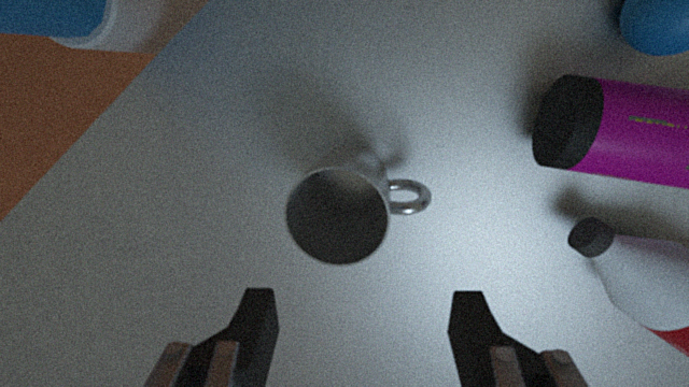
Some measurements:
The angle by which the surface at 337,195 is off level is 0°.
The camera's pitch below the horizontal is 70°.
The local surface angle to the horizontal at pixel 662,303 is 29°.
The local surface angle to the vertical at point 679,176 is 48°.
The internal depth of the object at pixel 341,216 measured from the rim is 3.5 inches.
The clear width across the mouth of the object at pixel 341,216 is 2.8 inches.
